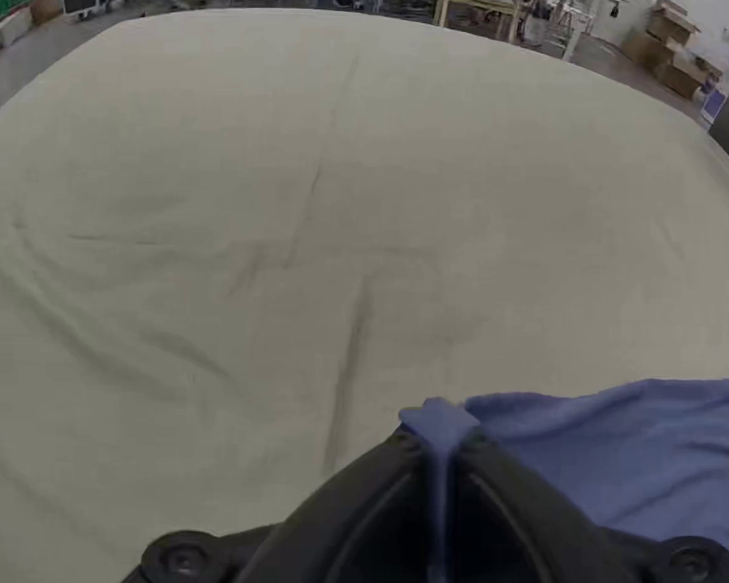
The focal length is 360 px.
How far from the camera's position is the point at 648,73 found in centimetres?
321.8

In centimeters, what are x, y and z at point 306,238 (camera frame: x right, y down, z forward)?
(-5.1, -4.6, 31.2)

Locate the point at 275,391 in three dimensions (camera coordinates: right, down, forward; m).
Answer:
(-0.062, 0.067, 0.235)

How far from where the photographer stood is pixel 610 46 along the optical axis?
3.739 metres

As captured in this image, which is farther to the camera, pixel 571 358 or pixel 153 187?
pixel 153 187

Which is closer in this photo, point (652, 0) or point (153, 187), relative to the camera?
point (153, 187)

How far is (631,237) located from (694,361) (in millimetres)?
172

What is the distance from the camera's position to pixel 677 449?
0.188 metres

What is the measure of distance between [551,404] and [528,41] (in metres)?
3.542

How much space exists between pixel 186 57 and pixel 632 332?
2.759ft

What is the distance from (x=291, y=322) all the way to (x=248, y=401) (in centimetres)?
6.7

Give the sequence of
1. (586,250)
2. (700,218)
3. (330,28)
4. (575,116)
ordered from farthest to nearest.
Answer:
(330,28) > (575,116) > (700,218) > (586,250)

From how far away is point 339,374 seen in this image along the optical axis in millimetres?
245

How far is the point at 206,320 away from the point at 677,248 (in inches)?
21.20

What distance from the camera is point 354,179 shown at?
0.361 m

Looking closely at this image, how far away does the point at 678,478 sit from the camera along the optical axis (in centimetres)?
15.5

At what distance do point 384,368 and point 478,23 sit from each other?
140.40 inches

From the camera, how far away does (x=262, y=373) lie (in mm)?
242

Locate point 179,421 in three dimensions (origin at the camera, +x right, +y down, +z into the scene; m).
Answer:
(-0.128, 0.087, 0.217)

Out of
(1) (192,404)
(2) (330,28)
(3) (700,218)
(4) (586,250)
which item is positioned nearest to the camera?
(1) (192,404)

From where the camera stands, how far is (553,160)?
16.59 inches

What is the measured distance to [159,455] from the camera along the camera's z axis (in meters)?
0.203
